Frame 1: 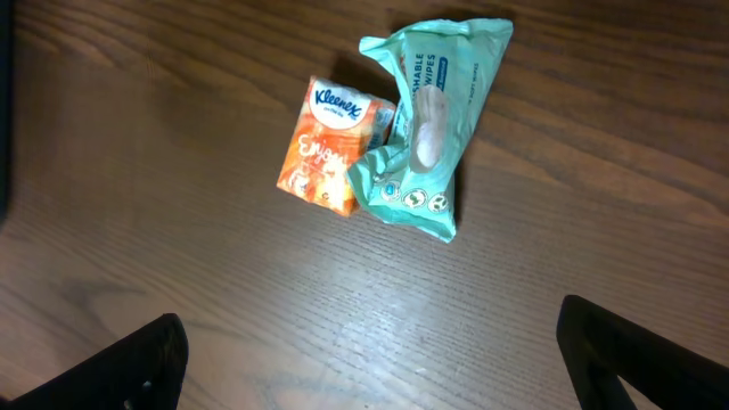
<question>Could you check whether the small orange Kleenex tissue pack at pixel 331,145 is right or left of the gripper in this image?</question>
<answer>Left.</answer>
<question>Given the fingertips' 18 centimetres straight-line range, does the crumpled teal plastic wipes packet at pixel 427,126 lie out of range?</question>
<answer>No.</answer>
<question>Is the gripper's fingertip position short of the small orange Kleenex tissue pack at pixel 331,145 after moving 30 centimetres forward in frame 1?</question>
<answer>No.</answer>
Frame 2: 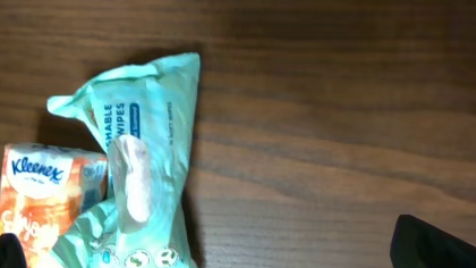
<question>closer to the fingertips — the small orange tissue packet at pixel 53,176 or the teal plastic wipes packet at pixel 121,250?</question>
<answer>The teal plastic wipes packet.</answer>
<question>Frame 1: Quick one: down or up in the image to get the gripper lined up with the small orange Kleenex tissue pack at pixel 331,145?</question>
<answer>Up.</answer>
